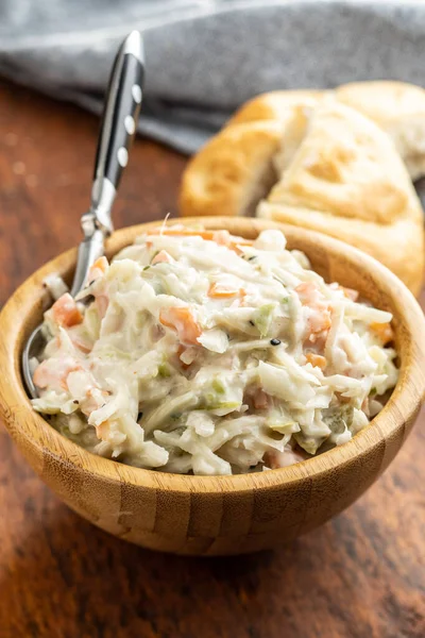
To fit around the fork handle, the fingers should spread 13 millimeters.
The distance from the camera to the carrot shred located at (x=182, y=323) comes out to 403 millimeters.
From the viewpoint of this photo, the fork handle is 480 millimeters away.
